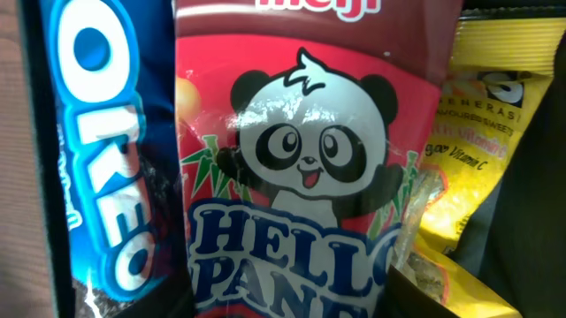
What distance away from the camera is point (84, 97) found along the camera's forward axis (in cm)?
8.0

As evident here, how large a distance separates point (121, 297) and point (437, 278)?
0.423 ft

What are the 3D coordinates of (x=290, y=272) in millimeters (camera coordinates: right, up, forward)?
(2, -25, 62)

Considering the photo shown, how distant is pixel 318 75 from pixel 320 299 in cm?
4.7

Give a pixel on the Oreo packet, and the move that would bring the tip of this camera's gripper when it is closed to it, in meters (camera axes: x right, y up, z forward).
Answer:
(97, 159), offset (-0.052, 0.034, -0.013)

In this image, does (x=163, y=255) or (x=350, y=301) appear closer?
(x=350, y=301)

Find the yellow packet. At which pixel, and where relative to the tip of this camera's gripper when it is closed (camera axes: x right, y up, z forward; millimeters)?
(478, 132), offset (89, 46, 32)

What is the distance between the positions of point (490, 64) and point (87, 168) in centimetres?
15.7

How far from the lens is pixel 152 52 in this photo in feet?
0.280

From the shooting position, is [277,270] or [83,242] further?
[83,242]

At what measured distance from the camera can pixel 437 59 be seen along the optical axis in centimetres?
5.6

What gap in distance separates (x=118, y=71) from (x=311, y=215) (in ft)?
0.224

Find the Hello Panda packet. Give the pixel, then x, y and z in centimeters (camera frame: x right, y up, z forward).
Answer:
[301, 177], at (0.4, -0.4, 5.9)

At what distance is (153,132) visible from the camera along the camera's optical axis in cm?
9.0

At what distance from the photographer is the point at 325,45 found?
0.180 ft

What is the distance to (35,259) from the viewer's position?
0.728 ft

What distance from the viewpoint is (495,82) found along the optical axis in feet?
0.411

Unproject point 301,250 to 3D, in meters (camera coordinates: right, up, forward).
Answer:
(0.004, -0.020, 0.061)

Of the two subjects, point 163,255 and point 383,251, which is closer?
point 383,251

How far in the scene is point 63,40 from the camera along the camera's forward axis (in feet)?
0.256
